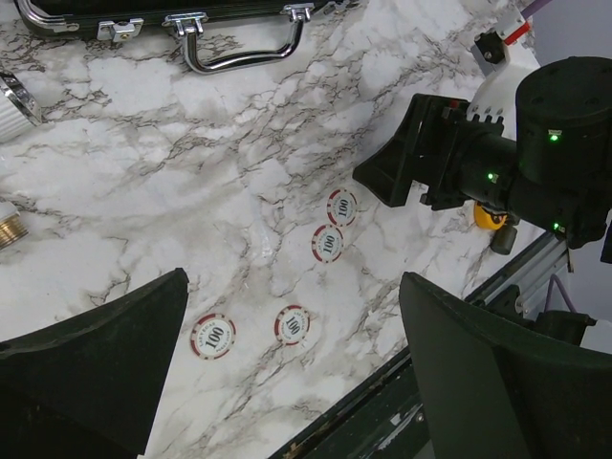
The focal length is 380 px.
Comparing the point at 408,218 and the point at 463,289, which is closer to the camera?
the point at 408,218

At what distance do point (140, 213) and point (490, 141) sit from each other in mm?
290

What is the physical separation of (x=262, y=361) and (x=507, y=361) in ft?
1.040

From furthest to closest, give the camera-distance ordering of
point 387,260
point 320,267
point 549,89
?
1. point 387,260
2. point 320,267
3. point 549,89

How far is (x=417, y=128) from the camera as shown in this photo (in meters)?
0.311

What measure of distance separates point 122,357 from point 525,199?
28.8cm

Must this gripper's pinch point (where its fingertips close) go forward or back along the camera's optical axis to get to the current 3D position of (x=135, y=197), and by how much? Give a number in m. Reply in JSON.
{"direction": "forward", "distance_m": 0.137}

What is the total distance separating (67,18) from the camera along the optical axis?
8.92 inches

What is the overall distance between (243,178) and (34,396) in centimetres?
28.2

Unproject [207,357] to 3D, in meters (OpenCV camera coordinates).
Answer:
(-0.089, 0.108, 0.326)

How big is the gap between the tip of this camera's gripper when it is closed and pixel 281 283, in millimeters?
220

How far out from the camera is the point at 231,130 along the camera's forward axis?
1.076 ft

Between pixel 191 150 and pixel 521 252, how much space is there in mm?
585

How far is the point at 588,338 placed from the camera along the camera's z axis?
1.449ft

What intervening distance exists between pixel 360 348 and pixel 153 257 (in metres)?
0.255

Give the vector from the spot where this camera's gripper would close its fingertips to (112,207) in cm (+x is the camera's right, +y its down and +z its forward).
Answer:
(-14.0, -3.9, 12.8)

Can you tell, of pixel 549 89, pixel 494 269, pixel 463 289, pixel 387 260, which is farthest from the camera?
pixel 494 269

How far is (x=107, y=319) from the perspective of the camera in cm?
9.4

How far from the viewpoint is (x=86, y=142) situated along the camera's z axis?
265mm

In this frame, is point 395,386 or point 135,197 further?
point 395,386

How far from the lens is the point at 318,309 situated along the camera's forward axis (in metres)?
0.395

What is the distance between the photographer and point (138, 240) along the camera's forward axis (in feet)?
0.949

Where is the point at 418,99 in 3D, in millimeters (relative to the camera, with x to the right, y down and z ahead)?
(90, -110, 306)

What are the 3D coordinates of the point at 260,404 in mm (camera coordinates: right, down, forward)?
(-46, 165, 361)

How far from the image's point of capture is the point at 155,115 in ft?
0.954

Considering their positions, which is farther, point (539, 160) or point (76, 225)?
point (76, 225)

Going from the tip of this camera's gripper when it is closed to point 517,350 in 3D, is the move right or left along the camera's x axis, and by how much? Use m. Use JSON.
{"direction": "right", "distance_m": 0.047}
